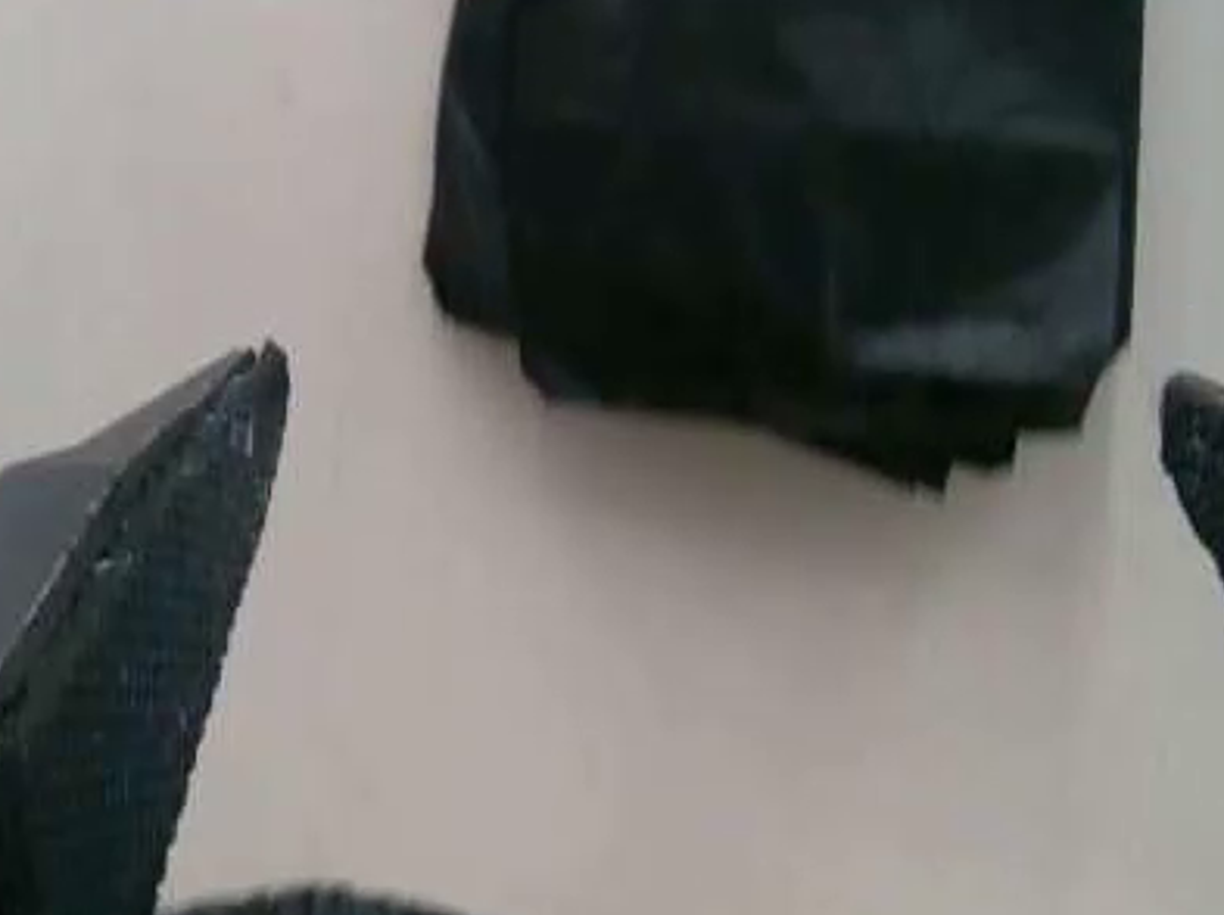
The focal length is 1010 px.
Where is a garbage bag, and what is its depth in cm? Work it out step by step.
Location: (792, 116)
Edges: (452, 24), (1137, 51)
Apparent span = √((1137 - 452)² + (51 - 24)²) = 686 px
True span ≈ 33.6 cm
Depth = focal length × true span / apparent span = 1010 × 33.6 / 686 = 49.5 cm
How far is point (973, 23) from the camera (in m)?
0.445
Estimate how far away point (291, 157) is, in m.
0.614
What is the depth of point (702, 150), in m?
0.479
